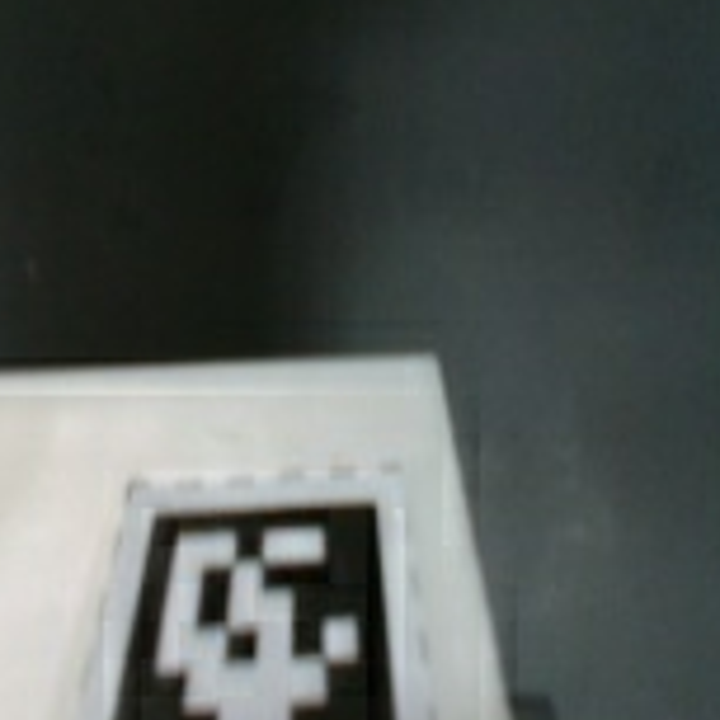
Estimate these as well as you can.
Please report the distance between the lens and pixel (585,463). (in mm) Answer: 144 mm
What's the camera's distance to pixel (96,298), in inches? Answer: 5.1 in
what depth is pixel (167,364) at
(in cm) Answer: 13.4 cm
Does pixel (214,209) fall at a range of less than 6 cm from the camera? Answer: No
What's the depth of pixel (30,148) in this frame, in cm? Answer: 12.3 cm
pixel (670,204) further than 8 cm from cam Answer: Yes
